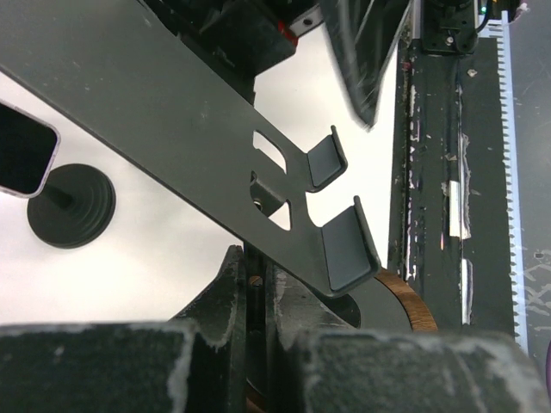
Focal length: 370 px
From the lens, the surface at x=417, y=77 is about 50.6 cm away.
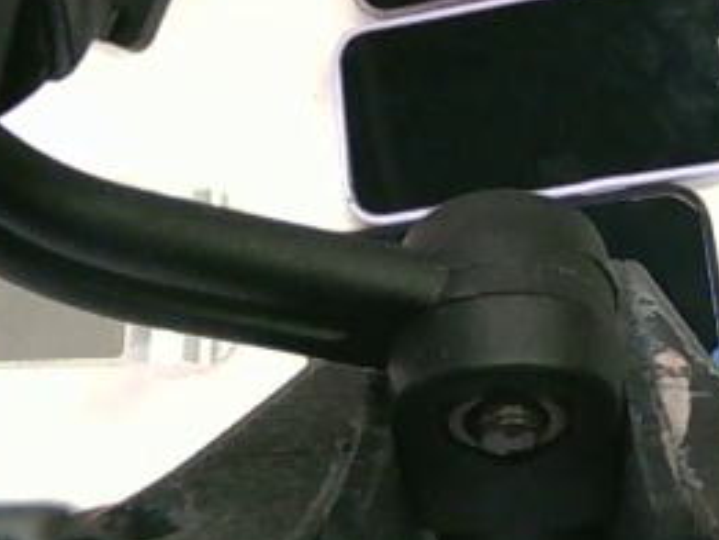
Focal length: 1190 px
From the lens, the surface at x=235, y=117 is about 47.2 cm away.
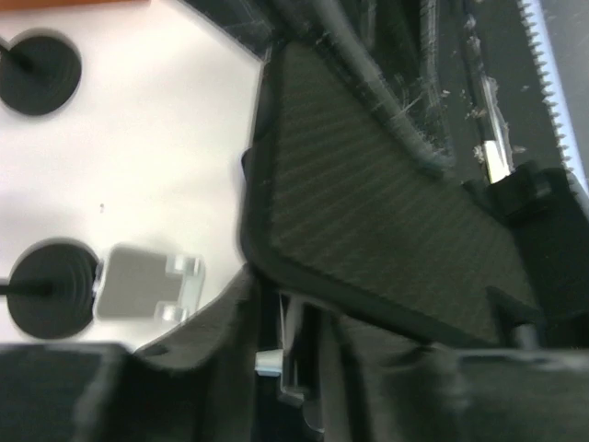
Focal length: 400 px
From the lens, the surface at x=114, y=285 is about 32.9 cm away.
